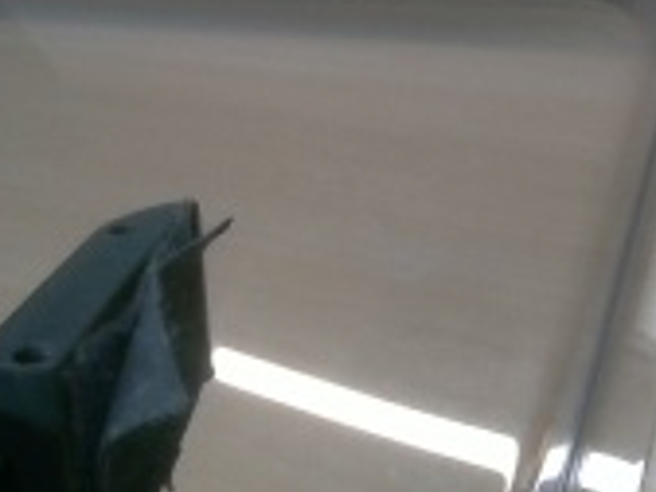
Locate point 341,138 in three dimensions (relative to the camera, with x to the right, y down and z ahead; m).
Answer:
(0.004, -0.027, 0.213)

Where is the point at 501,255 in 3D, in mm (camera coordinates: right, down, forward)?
(37, 2, 177)

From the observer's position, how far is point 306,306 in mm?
189

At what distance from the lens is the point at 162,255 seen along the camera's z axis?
8.9cm

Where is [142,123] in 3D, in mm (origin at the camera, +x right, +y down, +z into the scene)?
(-52, -35, 245)

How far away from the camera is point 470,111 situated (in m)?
0.203

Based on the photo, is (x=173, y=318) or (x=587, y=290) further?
(x=587, y=290)

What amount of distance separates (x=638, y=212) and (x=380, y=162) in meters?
0.063

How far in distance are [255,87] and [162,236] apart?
15.1cm

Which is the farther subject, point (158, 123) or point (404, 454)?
point (158, 123)

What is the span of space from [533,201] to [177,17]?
0.140 m

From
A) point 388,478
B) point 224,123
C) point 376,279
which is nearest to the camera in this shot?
point 388,478

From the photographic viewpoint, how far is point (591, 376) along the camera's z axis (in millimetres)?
156

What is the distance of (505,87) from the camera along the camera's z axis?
0.203 meters

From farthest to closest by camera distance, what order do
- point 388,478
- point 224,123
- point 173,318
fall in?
point 224,123, point 388,478, point 173,318

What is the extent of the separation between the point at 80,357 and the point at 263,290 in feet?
0.411

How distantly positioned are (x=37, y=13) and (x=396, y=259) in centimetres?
18.1

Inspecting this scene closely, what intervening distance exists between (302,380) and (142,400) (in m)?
0.099

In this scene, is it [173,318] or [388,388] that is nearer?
[173,318]

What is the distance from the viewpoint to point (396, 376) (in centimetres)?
17.1

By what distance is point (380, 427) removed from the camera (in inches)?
6.55

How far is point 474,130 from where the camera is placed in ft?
0.652

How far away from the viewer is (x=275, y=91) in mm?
232
